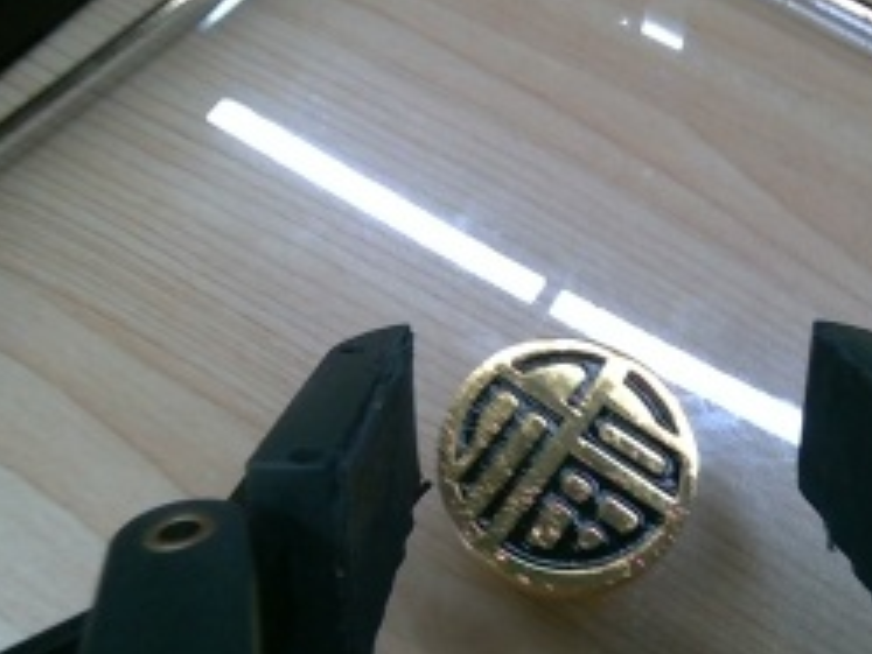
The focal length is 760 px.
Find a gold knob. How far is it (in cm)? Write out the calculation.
Position in the image: (565, 442)
Edges: (567, 340), (567, 592)
Size in the image = 592 − 340 = 252 px
Real size ≈ 3.5 cm
Distance = focal length × real size / size in the image = 760 × 3.5 / 252 = 10.6 cm
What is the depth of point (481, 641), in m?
0.113
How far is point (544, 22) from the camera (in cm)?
16.7
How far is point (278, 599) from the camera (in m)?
0.067
